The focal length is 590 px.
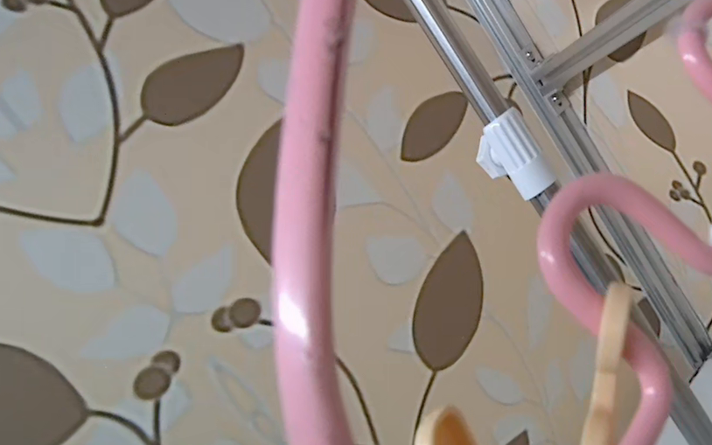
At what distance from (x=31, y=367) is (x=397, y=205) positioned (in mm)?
346

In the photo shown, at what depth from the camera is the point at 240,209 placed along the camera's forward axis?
650mm

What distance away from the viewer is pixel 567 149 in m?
0.732

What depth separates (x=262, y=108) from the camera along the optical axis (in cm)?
66.7

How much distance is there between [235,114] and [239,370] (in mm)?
238

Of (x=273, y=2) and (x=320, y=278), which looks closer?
(x=320, y=278)

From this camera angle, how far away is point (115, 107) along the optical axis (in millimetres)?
639

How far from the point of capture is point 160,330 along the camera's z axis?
0.622 metres

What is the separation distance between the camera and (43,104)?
2.059 ft

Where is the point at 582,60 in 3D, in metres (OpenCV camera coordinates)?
(0.260, -0.176, 0.639)

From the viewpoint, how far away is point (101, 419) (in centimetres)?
60.4

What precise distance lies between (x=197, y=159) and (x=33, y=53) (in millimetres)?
148

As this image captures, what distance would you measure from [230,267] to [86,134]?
0.534 ft

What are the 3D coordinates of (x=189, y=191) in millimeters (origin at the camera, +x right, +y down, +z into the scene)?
(-147, -27, 643)

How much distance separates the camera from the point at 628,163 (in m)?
0.686

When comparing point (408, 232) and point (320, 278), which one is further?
point (408, 232)

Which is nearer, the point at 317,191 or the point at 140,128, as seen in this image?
the point at 317,191
